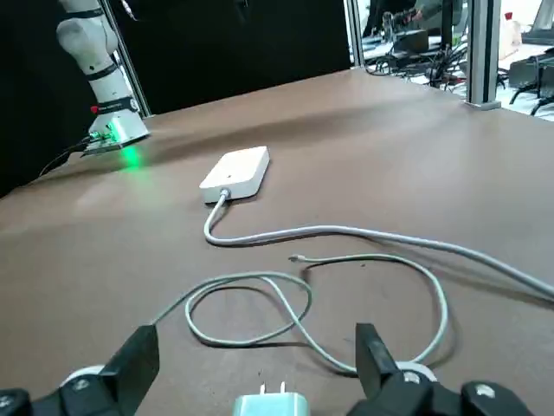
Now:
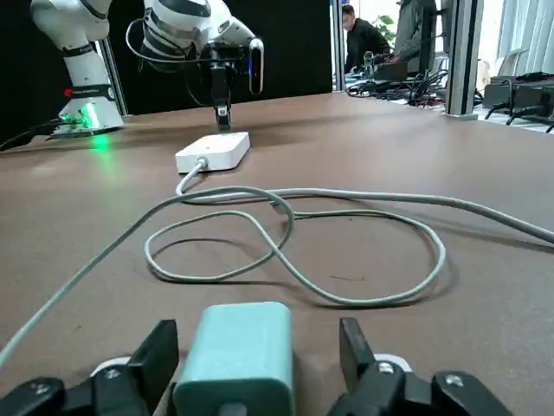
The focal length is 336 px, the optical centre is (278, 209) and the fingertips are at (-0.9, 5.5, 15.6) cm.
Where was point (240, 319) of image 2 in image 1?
[267, 411]
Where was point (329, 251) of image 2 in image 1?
[344, 307]
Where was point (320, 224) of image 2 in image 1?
[336, 271]
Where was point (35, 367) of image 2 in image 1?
out of view
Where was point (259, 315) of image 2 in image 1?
[280, 408]
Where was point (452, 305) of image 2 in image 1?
[454, 372]
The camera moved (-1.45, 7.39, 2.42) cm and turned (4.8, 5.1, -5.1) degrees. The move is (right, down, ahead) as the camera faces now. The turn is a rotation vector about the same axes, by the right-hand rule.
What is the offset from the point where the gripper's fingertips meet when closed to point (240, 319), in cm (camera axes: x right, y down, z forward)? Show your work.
In image 1: (267, 411)
Lens distortion: small
Without the rotation = (267, 411) rotated by (-4.8, -5.1, 5.1) degrees = (215, 450)
Shift in y = 450 - 319 = 131 px
Pixels from centre = 450 - 209 = 241 px
Depth = (focal length · move down - pixels from centre · move ahead) / shift = (336 · 7.39 - 241 · 2.42) / 131 = (2483.04 - 583.22) / 131 = 1899.82 / 131 = 14.5 cm
Right of the camera = (x - centre x) · depth / focal length = (240 - 278) · 14.5 / 336 = -1.6 cm
Down from the camera = (y - centre y) · depth / focal length = (319 - 209) · 14.5 / 336 = 4.7 cm
Offset = (right, down, depth) - fingertips = (-1.6, 4.7, 14.5) - (-0.9, 5.5, 15.6) = (-0.7, -0.8, -1.1) cm
Would closing now pinch that exact spot? yes
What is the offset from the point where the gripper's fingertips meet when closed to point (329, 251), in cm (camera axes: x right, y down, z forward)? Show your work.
In image 1: (344, 307)
Lens distortion: small
Without the rotation = (344, 307) rotated by (-4.8, -5.1, 5.1) degrees = (305, 341)
Shift in y = 341 - 251 = 90 px
Pixels from centre = 341 - 209 = 132 px
Depth = (focal length · move down - pixels from centre · move ahead) / shift = (336 · 7.39 - 132 · 2.42) / 90 = (2483.04 - 319.44) / 90 = 2163.6 / 90 = 24.0 cm
Right of the camera = (x - centre x) · depth / focal length = (329 - 278) · 24.0 / 336 = 3.6 cm
Down from the camera = (y - centre y) · depth / focal length = (251 - 209) · 24.0 / 336 = 3.0 cm
Offset = (right, down, depth) - fingertips = (3.6, 3.0, 24.0) - (-0.9, 5.5, 15.6) = (4.5, -2.5, 8.4) cm
Would closing now pinch that exact spot? no
